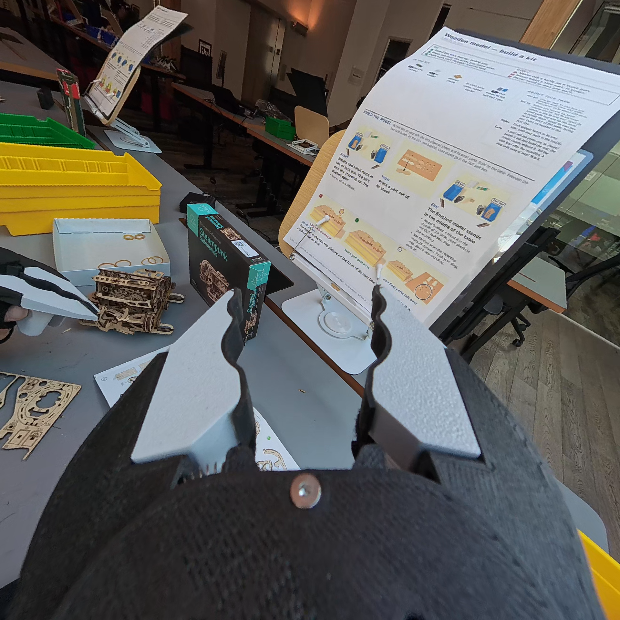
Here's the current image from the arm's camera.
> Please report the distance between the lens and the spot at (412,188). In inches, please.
Depth: 14 in.
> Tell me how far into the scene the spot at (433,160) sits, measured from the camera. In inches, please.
Close to 14 in.
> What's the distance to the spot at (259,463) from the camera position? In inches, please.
It's roughly 13 in from the lens.
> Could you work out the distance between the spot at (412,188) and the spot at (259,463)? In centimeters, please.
Close to 42 cm.
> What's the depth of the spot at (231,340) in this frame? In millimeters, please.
It's about 100 mm away.
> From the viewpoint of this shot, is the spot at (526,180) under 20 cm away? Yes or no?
No
